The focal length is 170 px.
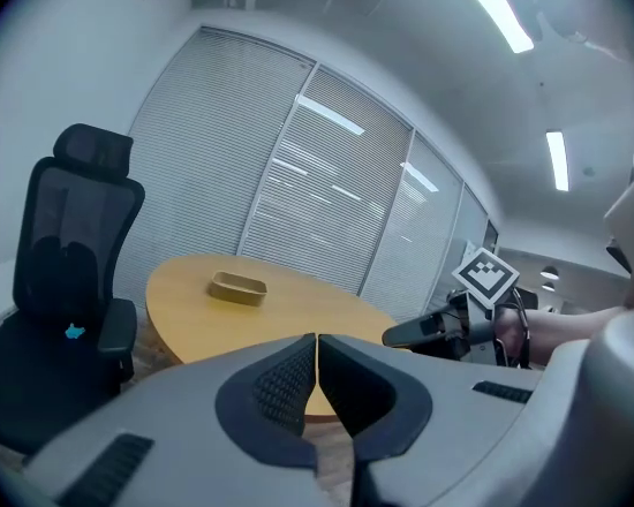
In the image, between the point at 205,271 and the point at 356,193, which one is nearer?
the point at 205,271

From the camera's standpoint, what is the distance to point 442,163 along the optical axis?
1.965m

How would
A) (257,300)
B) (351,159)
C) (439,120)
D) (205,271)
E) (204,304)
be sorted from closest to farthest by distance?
1. (204,304)
2. (257,300)
3. (205,271)
4. (351,159)
5. (439,120)

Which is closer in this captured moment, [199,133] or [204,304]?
[204,304]

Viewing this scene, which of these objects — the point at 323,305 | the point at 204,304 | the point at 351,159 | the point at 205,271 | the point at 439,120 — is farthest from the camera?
the point at 439,120

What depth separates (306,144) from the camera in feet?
4.388

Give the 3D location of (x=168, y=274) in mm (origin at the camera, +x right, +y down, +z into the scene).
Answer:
(-515, 73, 497)

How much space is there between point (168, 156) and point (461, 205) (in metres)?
3.679

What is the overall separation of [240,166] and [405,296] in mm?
2317

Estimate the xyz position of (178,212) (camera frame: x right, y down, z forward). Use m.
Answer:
(-1.047, -0.311, 1.094)

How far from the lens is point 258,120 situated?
116.0cm

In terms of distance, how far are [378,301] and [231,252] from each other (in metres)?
1.640

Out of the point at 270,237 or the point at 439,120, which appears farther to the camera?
the point at 439,120

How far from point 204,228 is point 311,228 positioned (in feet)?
2.851

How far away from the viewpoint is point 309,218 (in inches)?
58.07

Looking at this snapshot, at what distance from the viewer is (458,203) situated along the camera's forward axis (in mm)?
2215

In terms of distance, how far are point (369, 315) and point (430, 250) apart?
1818mm

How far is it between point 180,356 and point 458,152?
3516 millimetres

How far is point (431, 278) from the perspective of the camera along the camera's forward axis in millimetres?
2240

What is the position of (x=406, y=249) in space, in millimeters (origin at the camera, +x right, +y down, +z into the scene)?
(1067, -50, 1941)

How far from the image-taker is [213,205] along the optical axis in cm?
118.2

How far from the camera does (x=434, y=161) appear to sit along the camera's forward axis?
1.903 metres

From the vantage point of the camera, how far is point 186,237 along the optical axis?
114.8cm
